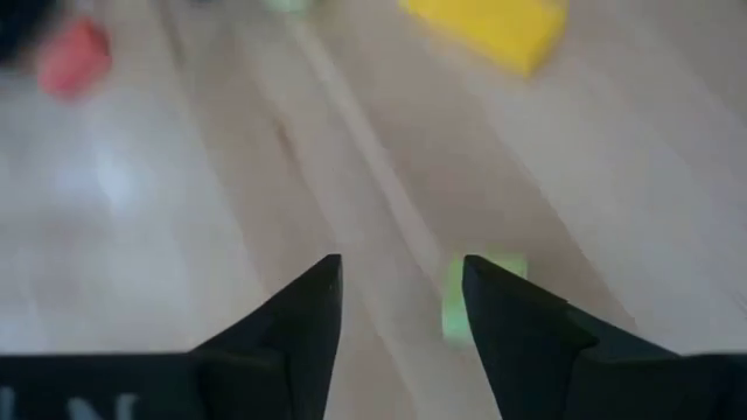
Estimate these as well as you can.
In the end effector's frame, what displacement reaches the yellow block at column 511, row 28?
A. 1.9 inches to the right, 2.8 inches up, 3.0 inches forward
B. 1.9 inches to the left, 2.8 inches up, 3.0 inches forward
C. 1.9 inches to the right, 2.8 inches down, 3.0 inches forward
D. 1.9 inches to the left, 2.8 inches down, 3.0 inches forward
A. 1.9 inches to the right, 2.8 inches up, 3.0 inches forward
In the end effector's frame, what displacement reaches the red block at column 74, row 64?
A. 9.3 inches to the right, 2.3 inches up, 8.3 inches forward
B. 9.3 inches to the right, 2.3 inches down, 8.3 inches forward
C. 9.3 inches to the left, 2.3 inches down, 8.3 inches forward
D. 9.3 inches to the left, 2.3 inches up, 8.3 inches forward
D. 9.3 inches to the left, 2.3 inches up, 8.3 inches forward
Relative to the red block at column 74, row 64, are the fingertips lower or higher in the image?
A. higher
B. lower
B. lower
